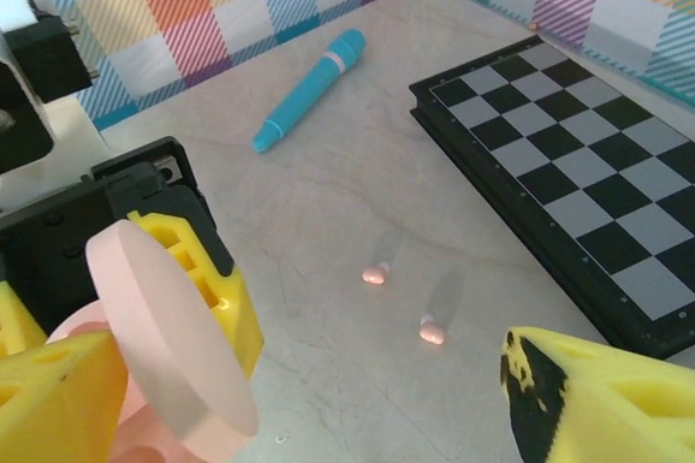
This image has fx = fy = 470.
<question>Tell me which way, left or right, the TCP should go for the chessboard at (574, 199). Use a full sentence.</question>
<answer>Relative to my fingers, the chessboard at (574, 199) is on my right.</answer>
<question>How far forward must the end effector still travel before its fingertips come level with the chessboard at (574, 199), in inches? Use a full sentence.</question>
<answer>Only counting the approach direction, the chessboard at (574, 199) is forward of the fingertip plane by 12 in.</answer>
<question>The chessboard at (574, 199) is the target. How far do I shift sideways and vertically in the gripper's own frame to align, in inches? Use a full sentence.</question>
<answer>The alignment correction needed for the chessboard at (574, 199) in the end effector's frame is 9 in right and 5 in down.</answer>
